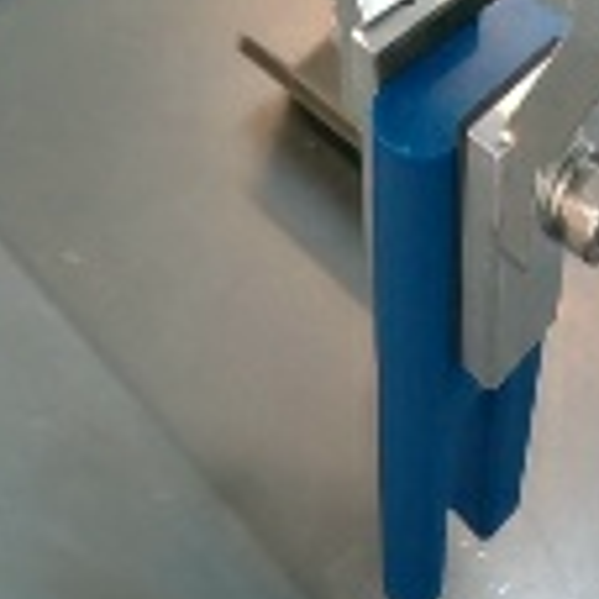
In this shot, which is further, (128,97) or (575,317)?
(128,97)

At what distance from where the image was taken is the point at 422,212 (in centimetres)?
12.5

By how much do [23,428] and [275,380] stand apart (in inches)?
3.98

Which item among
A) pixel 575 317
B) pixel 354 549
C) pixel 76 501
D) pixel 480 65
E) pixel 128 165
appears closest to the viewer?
pixel 480 65

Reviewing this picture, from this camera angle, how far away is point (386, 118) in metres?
0.124

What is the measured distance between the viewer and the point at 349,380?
34.3 centimetres

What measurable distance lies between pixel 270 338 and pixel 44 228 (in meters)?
0.122

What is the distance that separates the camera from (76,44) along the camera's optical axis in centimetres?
47.2

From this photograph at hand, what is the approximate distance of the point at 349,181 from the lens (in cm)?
39.9

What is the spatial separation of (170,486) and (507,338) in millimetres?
191

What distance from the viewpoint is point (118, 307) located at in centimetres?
37.9

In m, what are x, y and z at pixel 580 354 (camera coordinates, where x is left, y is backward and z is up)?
(-0.118, -0.333, -0.017)

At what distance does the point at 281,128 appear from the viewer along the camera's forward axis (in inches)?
16.60

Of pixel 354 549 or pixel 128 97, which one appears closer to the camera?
pixel 354 549

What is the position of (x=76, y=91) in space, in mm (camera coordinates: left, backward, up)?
(112, -454, 78)

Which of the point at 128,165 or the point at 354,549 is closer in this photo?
the point at 354,549

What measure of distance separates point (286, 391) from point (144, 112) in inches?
6.03

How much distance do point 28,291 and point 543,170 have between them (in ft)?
0.967

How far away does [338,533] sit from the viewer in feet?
1.015

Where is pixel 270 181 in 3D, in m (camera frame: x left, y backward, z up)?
(0.012, -0.405, 0.041)

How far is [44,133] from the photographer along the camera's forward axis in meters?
0.441

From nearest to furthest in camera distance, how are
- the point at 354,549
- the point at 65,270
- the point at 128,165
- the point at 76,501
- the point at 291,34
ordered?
1. the point at 76,501
2. the point at 354,549
3. the point at 65,270
4. the point at 128,165
5. the point at 291,34
